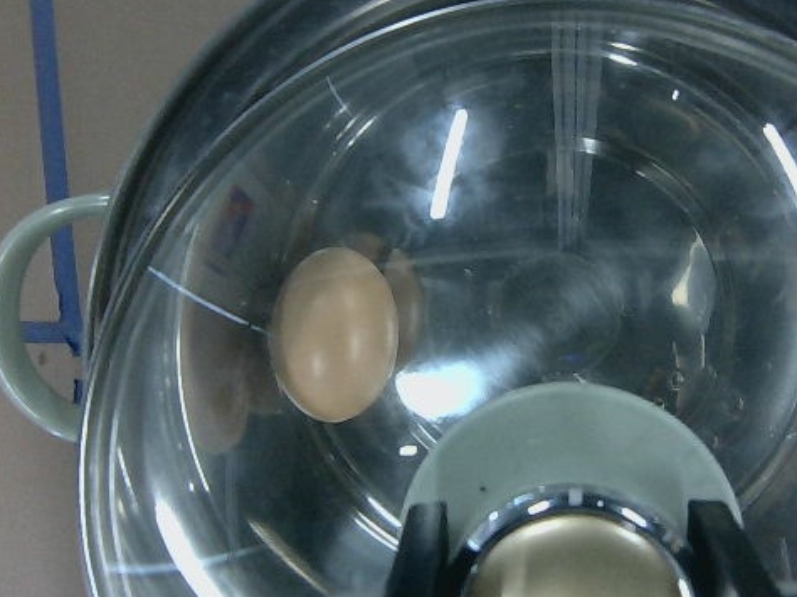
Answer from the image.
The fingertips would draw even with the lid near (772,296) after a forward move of 12.2 centimetres.
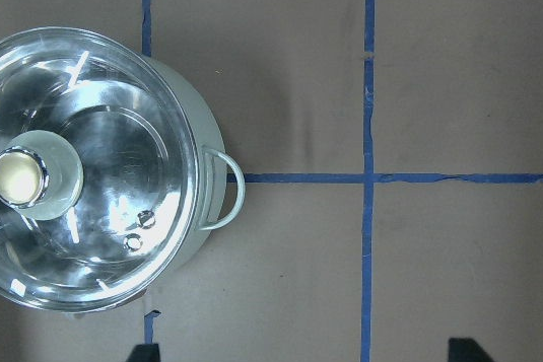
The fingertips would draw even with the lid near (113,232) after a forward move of 33.2 centimetres.
